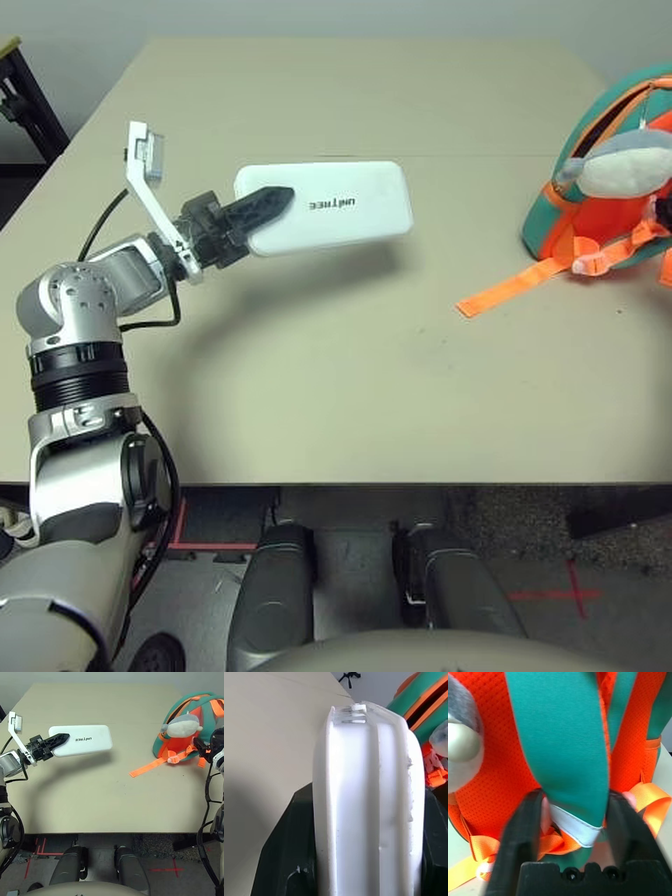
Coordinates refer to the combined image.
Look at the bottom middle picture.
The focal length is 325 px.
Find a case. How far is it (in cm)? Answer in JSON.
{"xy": [365, 811], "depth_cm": 8.3}
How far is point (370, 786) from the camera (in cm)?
8.3
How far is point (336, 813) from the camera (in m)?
0.083
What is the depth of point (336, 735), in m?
0.086
